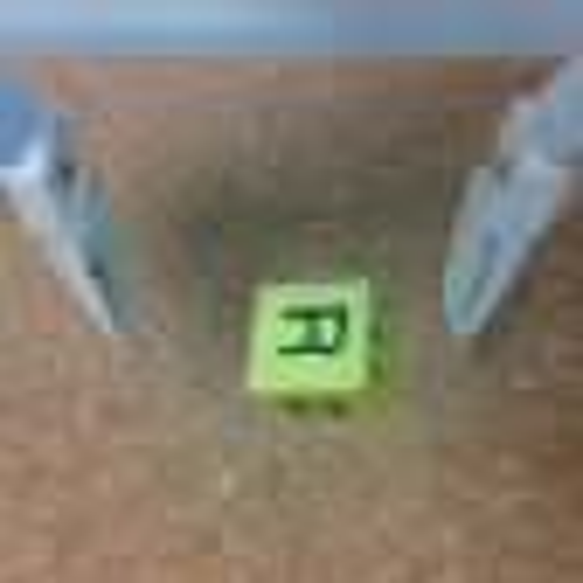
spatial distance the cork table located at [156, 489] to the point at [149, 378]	3.9 cm
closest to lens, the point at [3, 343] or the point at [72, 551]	the point at [72, 551]
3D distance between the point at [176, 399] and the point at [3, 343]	8.0 cm
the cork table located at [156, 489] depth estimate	23.8 cm
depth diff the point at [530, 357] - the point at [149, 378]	-3.6 cm
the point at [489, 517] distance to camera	20.5 cm
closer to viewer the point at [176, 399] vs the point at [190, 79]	the point at [176, 399]
